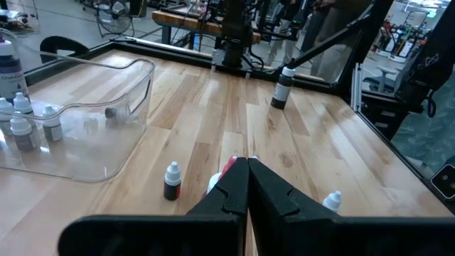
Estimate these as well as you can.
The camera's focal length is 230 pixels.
in-plane offset from the gripper axis to the purple-capped bottle: Left by 31.5cm, then up by 0.6cm.
fingertip line-up move for the white bottle cap at (173, 177): Left by 7.3cm, then down by 8.0cm.
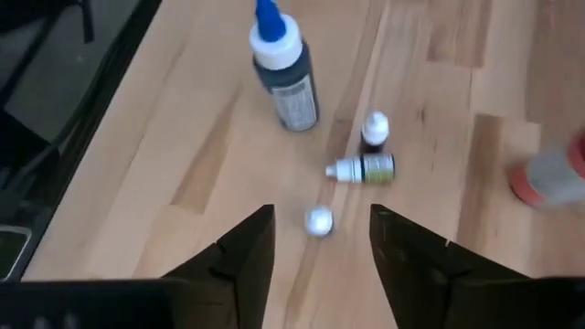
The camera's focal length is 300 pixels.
in-plane offset from the gripper axis to the blue-capped bottle: Left by 1.7cm, then up by 4.9cm.
